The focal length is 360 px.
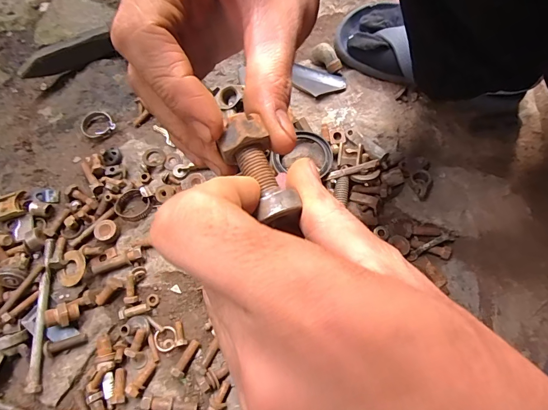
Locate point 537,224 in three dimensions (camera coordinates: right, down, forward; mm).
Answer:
(317, 24, 434)

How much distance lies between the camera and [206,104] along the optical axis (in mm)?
124

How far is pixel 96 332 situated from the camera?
375 millimetres

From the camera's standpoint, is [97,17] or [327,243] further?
[97,17]

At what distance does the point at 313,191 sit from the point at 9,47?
1.931 feet

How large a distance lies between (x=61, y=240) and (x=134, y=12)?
370mm

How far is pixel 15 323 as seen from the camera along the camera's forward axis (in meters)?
0.373

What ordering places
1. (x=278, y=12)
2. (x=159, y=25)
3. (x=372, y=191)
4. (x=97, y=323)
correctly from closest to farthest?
(x=159, y=25), (x=278, y=12), (x=97, y=323), (x=372, y=191)

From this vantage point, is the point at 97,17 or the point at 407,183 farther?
the point at 97,17

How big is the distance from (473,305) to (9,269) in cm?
49.9

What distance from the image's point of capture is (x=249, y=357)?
83mm

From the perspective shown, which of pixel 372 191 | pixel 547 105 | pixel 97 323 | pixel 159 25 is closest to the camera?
pixel 159 25

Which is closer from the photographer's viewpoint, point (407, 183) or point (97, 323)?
point (97, 323)

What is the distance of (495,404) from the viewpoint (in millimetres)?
77

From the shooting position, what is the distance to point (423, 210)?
433mm

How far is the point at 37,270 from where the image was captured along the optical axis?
0.383 m

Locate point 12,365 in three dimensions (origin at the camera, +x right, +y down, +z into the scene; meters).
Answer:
(-0.268, 0.164, 0.369)

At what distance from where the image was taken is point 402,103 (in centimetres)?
48.9

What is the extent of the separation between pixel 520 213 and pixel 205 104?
0.452m

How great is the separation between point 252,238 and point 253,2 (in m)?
0.108

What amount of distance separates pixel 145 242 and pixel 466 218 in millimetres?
379

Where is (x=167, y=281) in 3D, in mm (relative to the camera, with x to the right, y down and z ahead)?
(-119, 85, 404)

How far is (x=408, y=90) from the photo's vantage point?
49.7 centimetres
